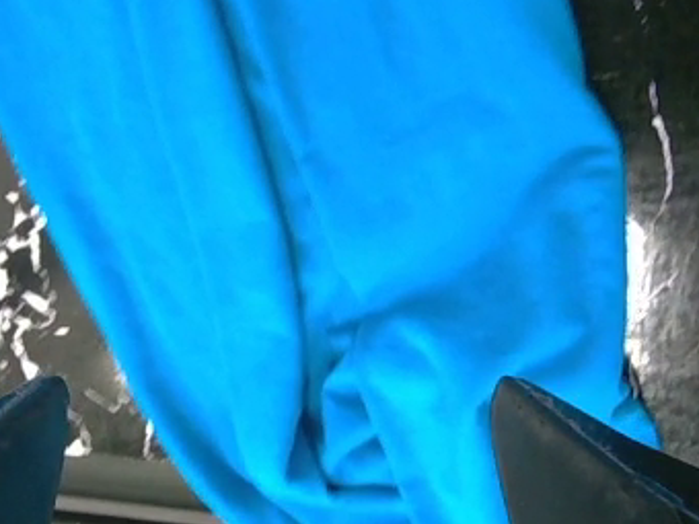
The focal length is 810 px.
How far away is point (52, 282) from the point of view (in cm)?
33.7

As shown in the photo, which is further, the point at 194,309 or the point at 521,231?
the point at 194,309

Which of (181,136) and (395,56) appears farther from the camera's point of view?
(181,136)

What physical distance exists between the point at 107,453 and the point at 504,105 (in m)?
0.237

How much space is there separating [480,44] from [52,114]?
0.160 meters

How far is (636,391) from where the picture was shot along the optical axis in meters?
0.281

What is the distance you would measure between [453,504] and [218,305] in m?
0.112

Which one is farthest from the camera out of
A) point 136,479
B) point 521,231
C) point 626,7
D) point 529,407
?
point 136,479

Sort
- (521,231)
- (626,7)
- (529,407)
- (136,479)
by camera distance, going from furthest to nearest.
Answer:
(136,479) > (521,231) > (626,7) > (529,407)

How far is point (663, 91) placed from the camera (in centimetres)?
24.7

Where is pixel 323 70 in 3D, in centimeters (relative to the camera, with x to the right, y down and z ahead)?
(-0.9, -6.2, 26.6)

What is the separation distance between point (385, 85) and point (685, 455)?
16.4 centimetres

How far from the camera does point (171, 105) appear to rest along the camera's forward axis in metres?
0.283

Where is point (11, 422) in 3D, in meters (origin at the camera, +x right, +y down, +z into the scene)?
(-0.050, 0.024, 0.115)

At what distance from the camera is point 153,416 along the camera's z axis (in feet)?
1.075

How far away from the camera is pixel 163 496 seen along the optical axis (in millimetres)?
368

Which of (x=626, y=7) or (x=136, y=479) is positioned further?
(x=136, y=479)

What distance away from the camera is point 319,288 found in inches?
11.54

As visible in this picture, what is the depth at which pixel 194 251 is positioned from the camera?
0.302m

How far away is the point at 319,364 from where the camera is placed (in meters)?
0.301

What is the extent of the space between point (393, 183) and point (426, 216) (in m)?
0.016

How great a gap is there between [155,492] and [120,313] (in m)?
0.101

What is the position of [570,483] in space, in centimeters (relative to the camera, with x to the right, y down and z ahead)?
(3.0, 3.1, 11.2)
